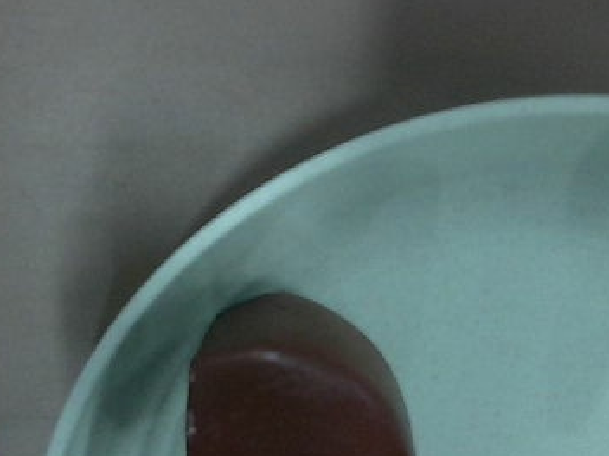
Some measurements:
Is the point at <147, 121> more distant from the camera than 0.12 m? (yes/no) yes
